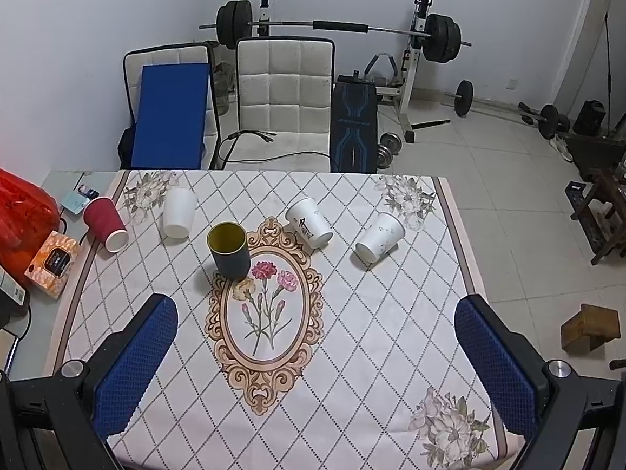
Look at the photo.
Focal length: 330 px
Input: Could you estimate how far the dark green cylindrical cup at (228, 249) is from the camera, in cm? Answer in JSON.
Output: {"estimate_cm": 62.4}
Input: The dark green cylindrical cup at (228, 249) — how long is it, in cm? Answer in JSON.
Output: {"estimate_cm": 11.7}
